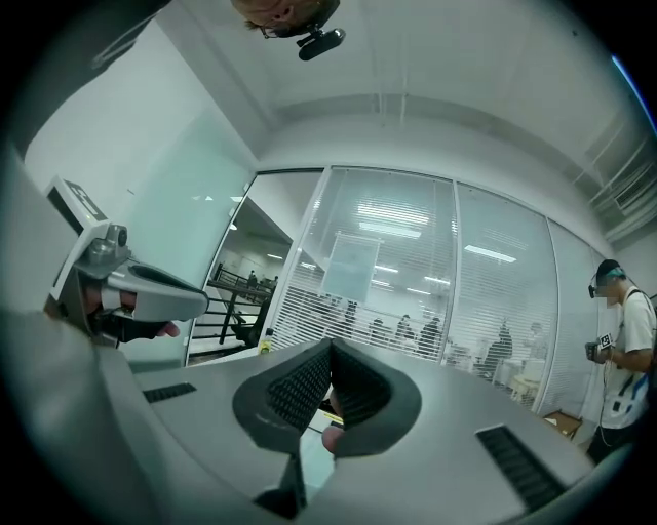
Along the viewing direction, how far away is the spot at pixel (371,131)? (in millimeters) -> 1340 millimeters from the camera.
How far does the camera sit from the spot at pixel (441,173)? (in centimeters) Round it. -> 99 centimeters.
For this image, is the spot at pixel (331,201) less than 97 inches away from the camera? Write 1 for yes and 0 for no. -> 1
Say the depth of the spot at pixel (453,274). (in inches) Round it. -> Its depth is about 31 inches.
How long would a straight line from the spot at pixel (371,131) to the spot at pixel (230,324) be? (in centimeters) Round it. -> Looks like 301 centimeters.
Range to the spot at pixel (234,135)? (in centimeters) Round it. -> Roughly 117 centimeters from the viewpoint.
